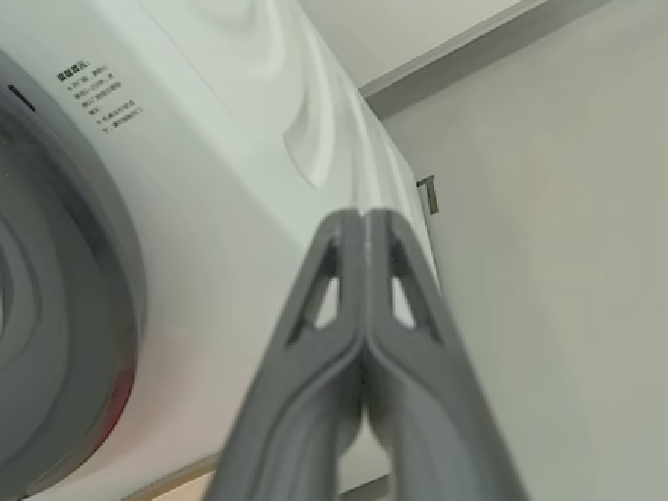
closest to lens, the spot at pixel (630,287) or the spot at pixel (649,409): the spot at pixel (649,409)
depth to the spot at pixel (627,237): 744 millimeters
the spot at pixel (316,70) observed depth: 833 millimeters
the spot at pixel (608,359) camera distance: 660 millimeters
